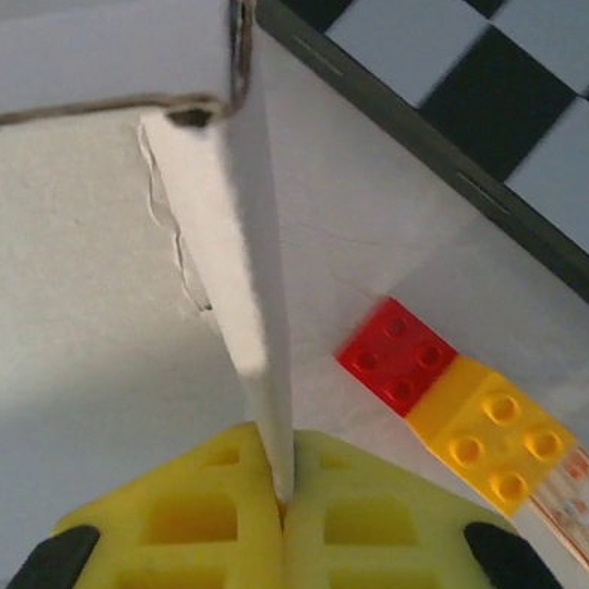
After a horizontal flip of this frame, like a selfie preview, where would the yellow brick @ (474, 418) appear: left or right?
left
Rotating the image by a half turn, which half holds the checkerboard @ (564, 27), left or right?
left
